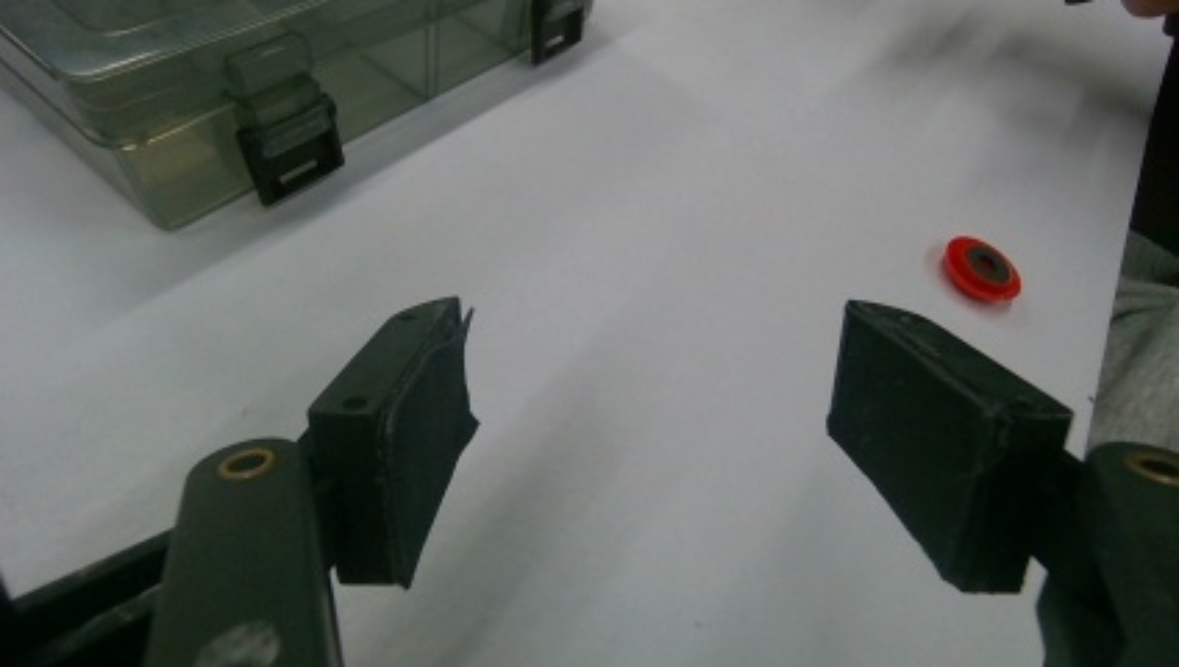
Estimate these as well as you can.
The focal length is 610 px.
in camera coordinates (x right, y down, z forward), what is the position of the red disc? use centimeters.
14.0, -2.0, 21.2
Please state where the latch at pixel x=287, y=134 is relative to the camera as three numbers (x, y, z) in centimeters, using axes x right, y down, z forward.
-8.0, -5.3, 15.9
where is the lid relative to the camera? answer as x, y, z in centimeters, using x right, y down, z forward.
-10.8, -6.5, 13.1
